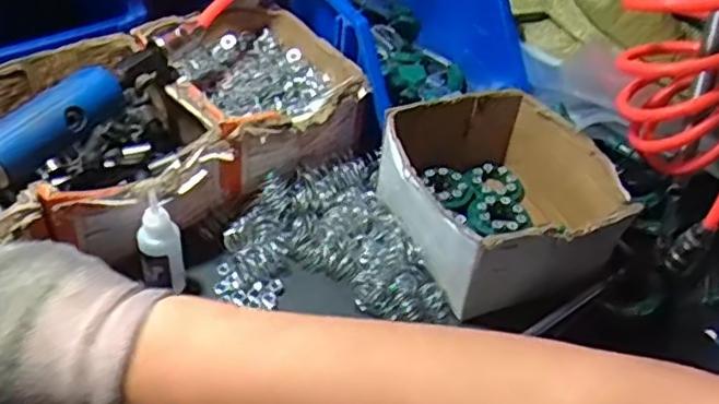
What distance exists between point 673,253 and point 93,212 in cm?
40.6

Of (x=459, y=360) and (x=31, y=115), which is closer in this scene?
(x=459, y=360)

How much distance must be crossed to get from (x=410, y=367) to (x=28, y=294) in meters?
0.162

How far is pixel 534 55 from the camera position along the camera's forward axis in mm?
542

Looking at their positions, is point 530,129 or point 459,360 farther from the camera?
point 530,129

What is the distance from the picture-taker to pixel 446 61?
61.6 centimetres

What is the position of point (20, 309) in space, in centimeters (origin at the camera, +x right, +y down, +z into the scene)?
(-14.1, 4.5, 28.4)

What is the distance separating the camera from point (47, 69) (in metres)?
0.509

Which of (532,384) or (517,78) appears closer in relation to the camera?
(532,384)

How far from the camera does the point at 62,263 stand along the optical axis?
0.998 feet

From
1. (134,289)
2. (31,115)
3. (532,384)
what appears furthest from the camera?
(31,115)

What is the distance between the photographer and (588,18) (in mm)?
519

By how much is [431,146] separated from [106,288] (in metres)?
0.280

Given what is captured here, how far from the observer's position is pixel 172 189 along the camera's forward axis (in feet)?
1.425

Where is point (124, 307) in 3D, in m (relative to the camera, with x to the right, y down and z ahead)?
(-0.102, 0.046, 0.297)

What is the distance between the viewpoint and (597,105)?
20.78 inches

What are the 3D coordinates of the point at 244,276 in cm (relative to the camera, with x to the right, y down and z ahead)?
(-7.7, 5.0, 46.0)

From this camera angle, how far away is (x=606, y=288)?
473 millimetres

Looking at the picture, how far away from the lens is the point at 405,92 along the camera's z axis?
1.896 feet

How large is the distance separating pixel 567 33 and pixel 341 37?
0.181 metres

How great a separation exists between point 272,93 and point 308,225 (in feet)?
0.410

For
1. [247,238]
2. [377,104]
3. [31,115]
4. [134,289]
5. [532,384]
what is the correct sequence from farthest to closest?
1. [377,104]
2. [247,238]
3. [31,115]
4. [134,289]
5. [532,384]

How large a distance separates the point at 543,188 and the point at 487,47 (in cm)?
12.9
